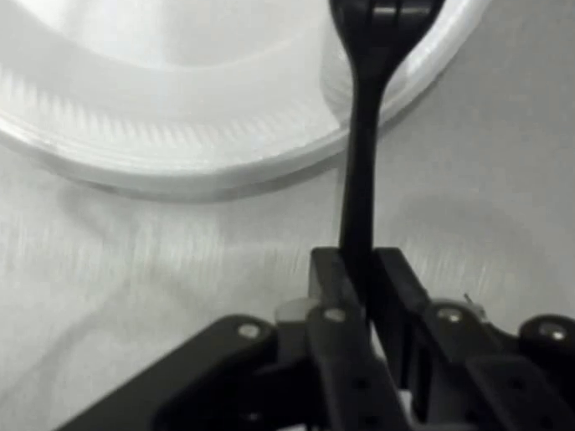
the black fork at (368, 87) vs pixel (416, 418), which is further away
black fork at (368, 87)
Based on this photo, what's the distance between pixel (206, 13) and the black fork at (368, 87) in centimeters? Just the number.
7.4
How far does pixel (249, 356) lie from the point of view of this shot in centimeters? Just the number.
11.3
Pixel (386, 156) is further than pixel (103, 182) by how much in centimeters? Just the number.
4.4
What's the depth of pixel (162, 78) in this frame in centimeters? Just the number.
20.6
